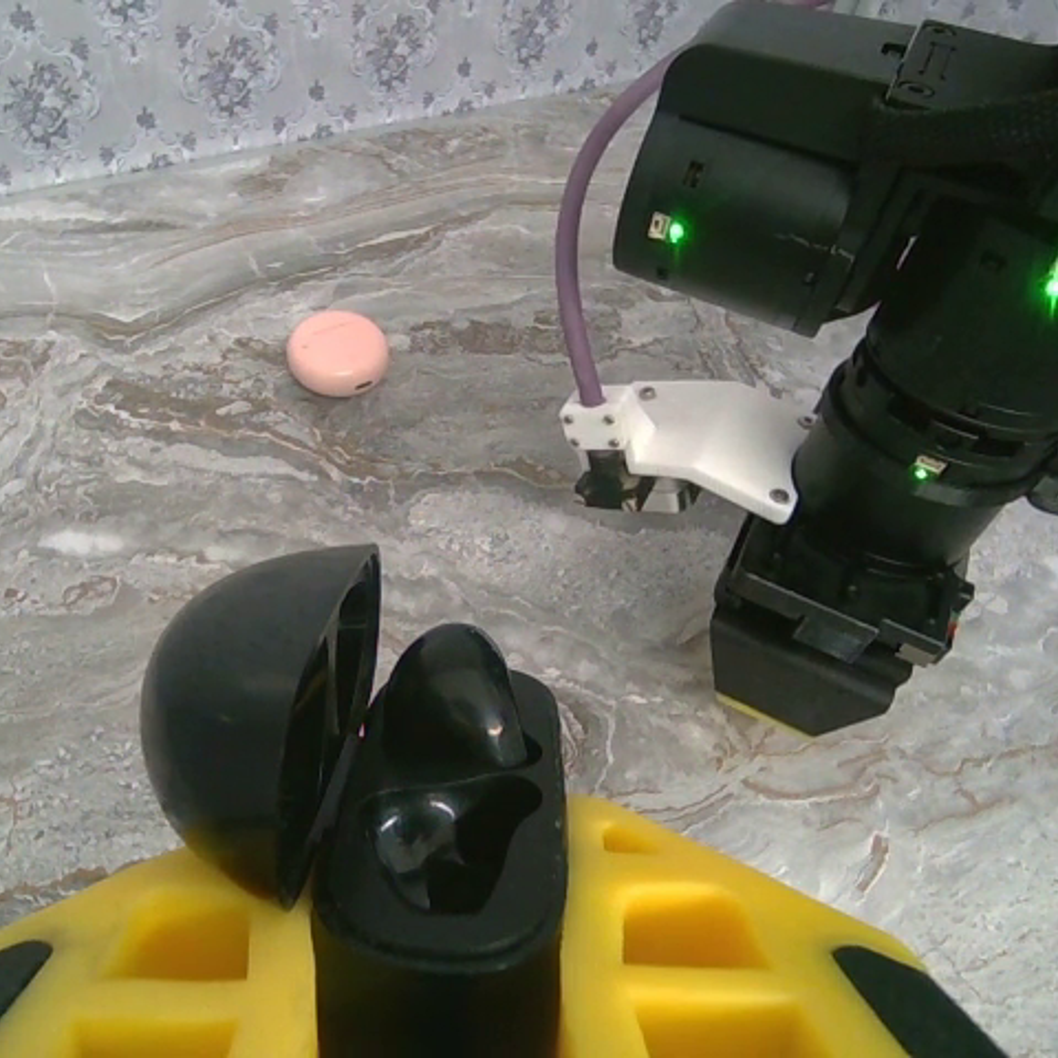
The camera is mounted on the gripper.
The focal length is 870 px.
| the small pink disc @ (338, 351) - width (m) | 0.048 |
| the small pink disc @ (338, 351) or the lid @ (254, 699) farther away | small pink disc |
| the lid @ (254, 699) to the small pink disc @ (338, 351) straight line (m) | 0.361 |
